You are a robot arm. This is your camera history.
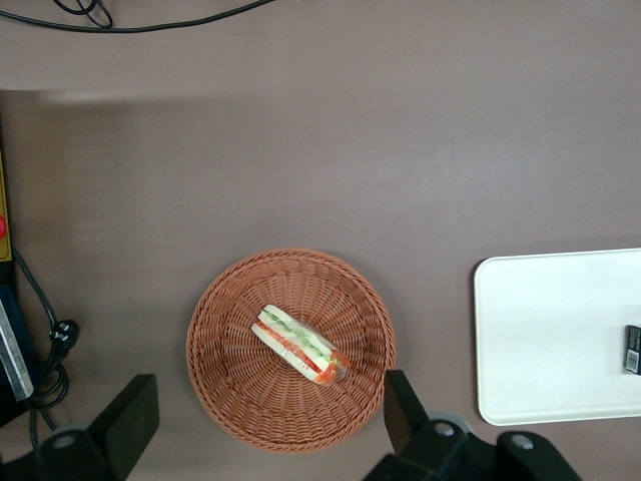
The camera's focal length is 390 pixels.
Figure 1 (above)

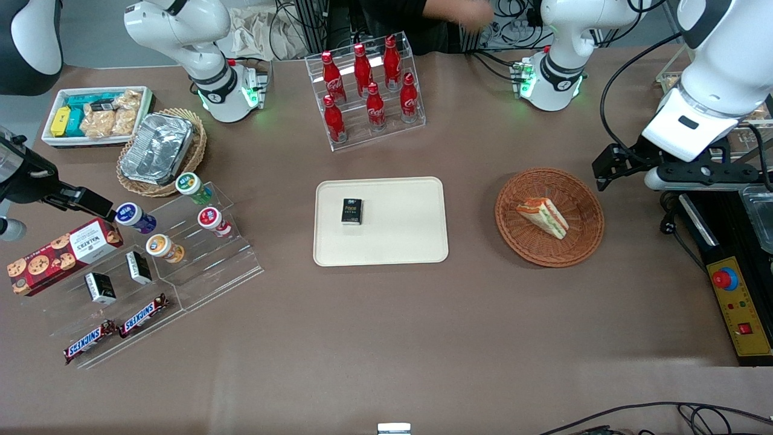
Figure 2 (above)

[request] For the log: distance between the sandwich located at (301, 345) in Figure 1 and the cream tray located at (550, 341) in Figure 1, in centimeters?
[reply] 39.7
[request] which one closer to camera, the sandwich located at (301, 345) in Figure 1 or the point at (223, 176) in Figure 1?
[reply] sandwich located at (301, 345) in Figure 1
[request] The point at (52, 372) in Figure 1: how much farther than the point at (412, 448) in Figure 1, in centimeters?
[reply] 48.6
